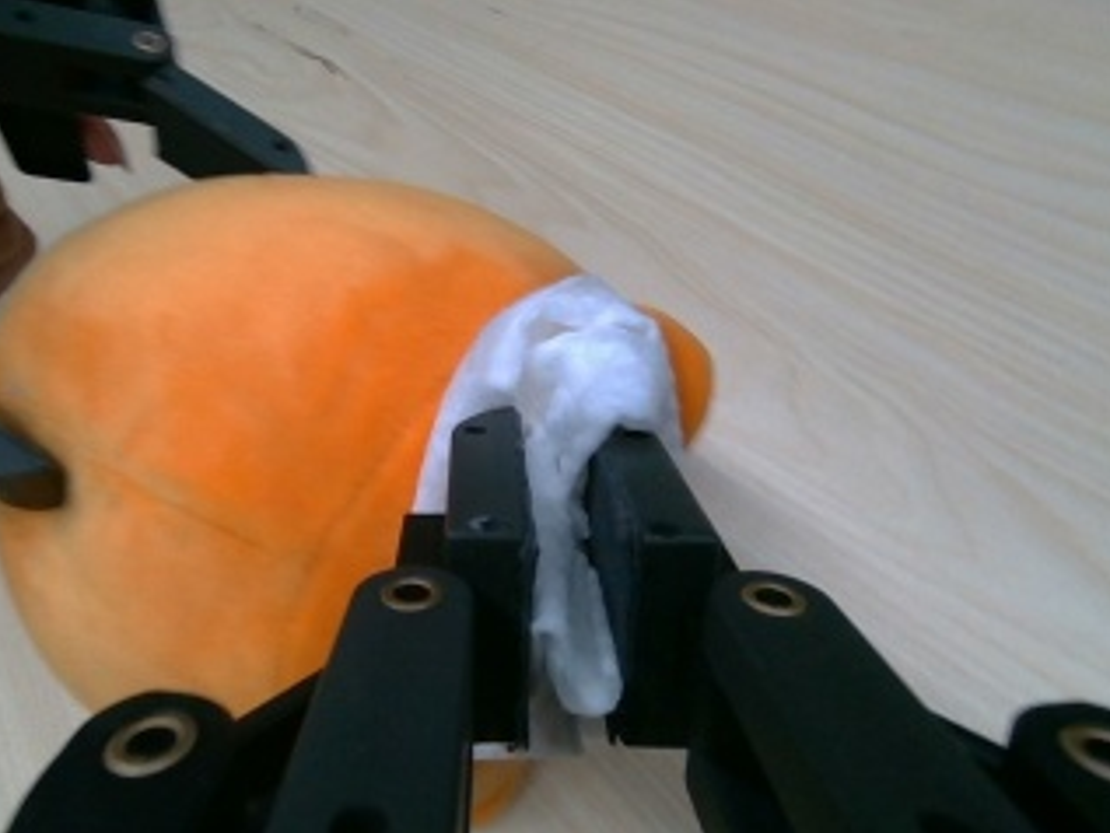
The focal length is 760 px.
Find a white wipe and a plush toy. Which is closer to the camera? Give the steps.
White wipe: at (569, 355), depth ≈ 9.7 cm
Plush toy: at (232, 337), depth ≈ 12.3 cm
Comparison: 9.7 < 12.3
Answer: white wipe
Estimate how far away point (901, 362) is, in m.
0.21
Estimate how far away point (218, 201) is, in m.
0.12
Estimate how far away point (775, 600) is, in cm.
6.8
